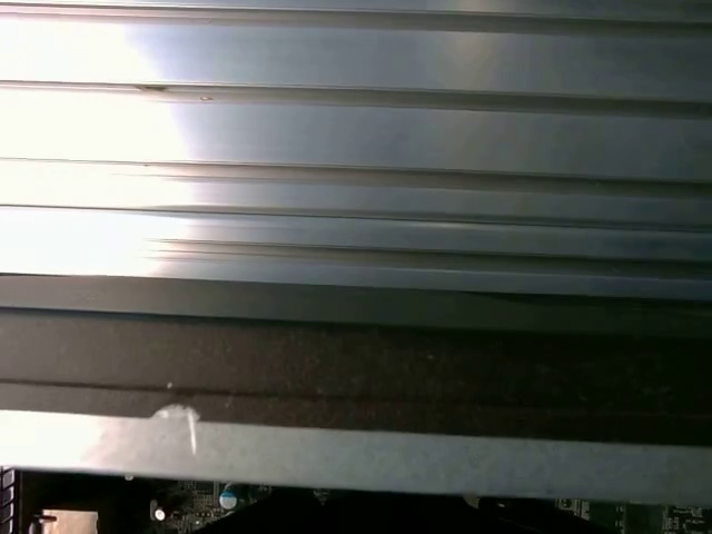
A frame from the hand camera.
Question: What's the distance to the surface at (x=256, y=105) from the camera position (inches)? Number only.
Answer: 9

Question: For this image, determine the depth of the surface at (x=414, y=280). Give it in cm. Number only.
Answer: 23

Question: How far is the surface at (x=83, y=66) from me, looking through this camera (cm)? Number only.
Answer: 22

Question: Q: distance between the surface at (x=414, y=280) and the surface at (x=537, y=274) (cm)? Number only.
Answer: 7

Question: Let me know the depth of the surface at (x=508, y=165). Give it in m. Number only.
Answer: 0.22

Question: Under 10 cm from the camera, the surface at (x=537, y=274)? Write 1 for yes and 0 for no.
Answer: 0

